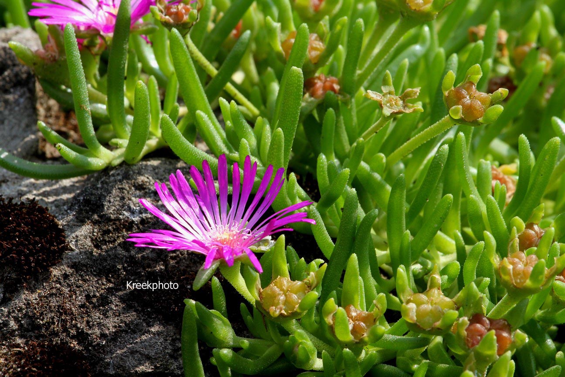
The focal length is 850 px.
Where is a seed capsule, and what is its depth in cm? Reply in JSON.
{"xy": [486, 327], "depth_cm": 20.4}
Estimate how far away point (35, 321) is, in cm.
23.5
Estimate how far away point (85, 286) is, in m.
0.240
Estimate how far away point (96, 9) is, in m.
0.263
